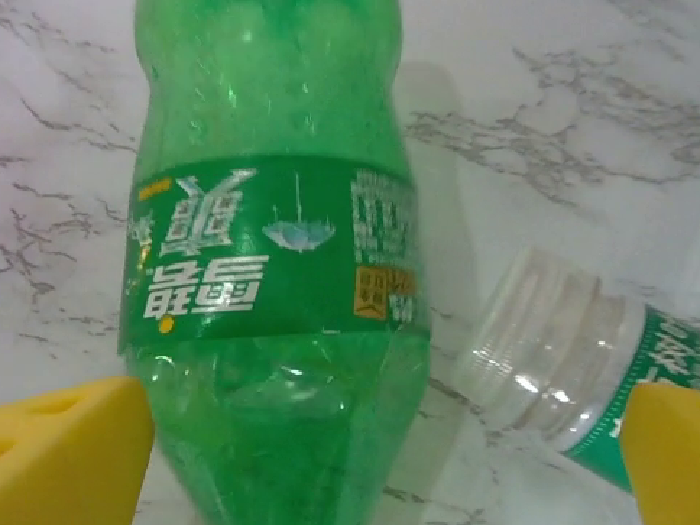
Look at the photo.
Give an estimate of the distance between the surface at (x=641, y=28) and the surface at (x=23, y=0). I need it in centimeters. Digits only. 21.5
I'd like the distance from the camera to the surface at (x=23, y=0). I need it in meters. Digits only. 0.179
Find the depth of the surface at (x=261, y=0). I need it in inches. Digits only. 4.5
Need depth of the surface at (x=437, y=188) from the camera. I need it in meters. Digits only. 0.170
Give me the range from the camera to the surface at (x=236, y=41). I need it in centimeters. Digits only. 11.2
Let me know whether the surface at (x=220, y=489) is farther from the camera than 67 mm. Yes.
